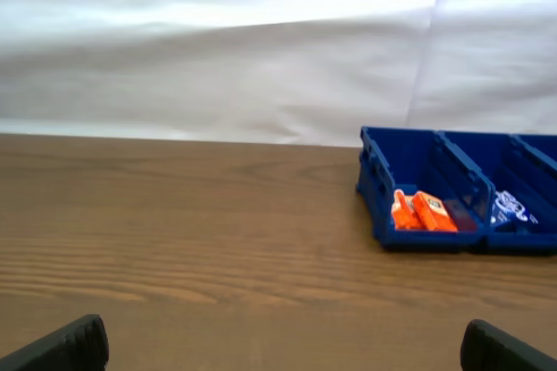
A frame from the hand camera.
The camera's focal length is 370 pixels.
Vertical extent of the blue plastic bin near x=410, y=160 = 0.087 meters
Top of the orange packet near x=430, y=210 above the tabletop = 0.046 meters
